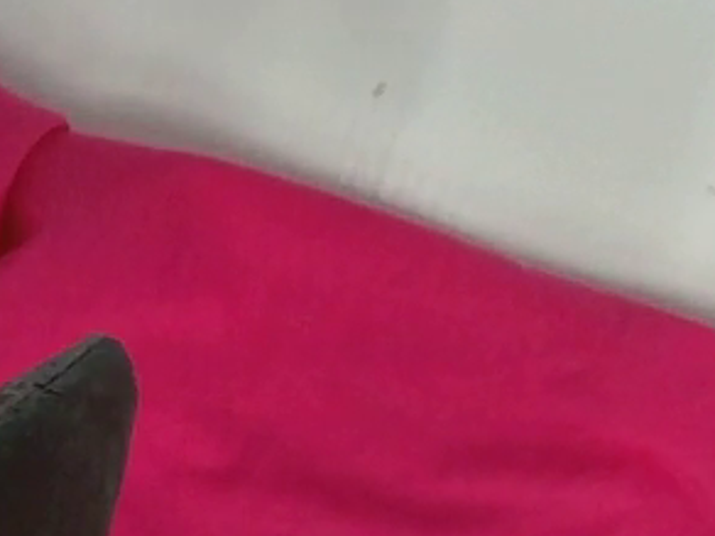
> I'd like to know the distance between the red t-shirt at pixel x=419, y=495 and the spot at pixel x=711, y=368. [m]
0.092
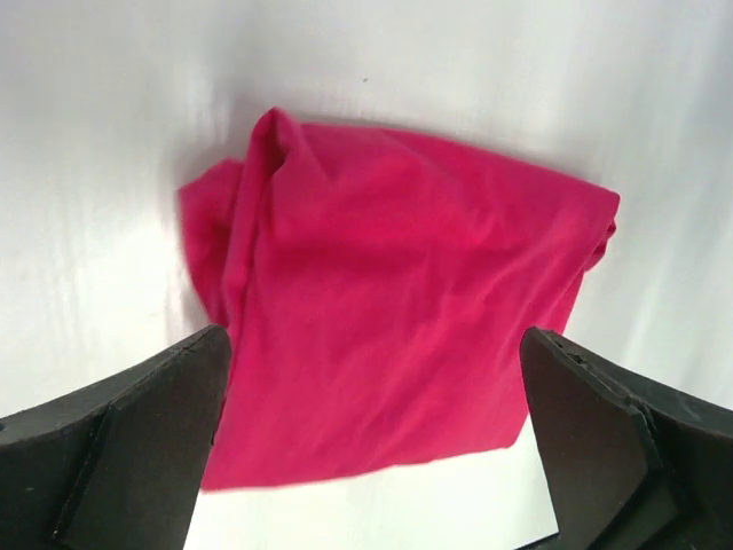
> I'd like to know the distance between the spot at pixel x=25, y=391 and the shirt at pixel x=399, y=309. [m]
0.179
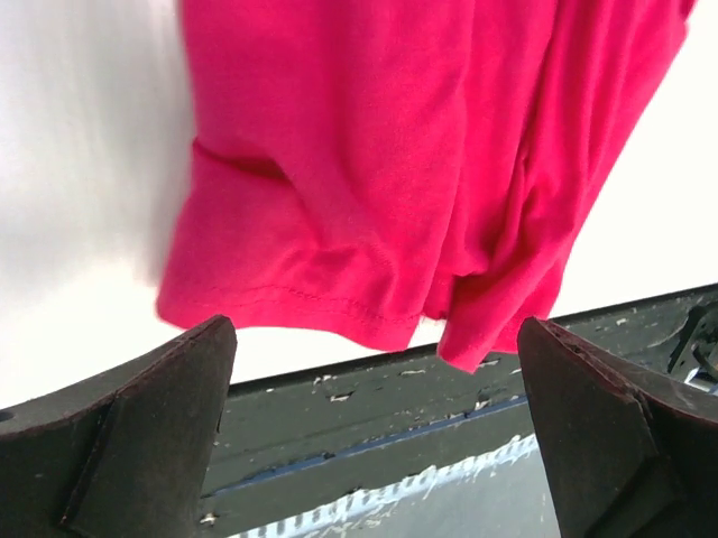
> I'd like to know the distance between the hem at pixel x=366, y=326 and the spot at pixel x=505, y=462. [m]
0.226
